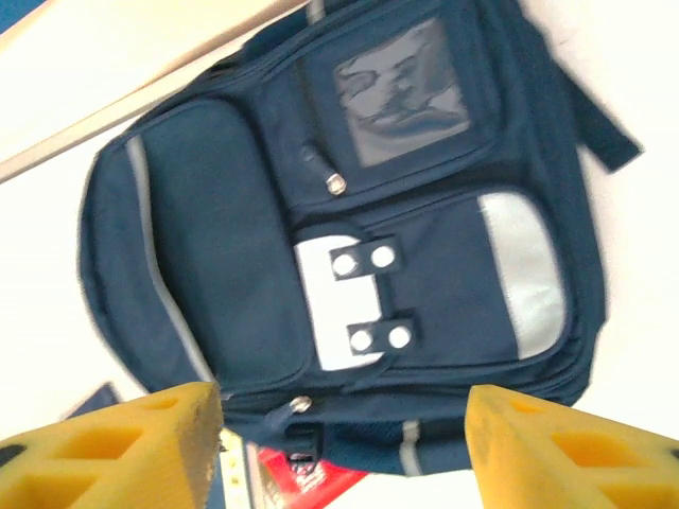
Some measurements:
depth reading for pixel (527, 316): 10.6 in
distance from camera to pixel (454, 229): 11.4 in
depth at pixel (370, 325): 12.6 in
